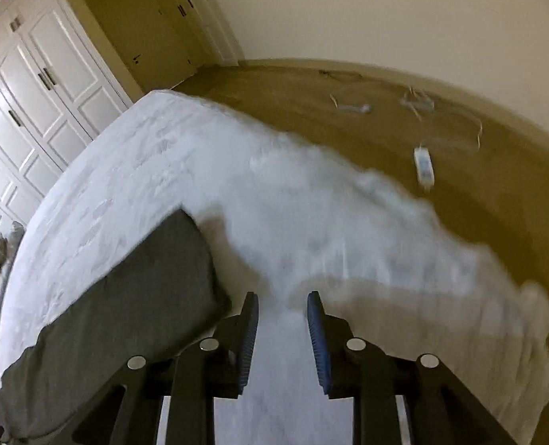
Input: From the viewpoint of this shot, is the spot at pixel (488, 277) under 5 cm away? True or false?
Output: false
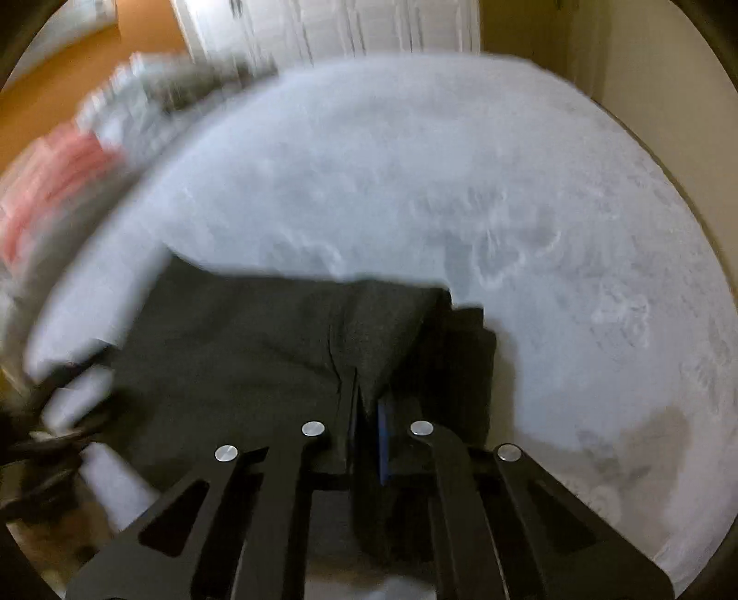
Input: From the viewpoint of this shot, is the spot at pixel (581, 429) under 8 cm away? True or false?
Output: false
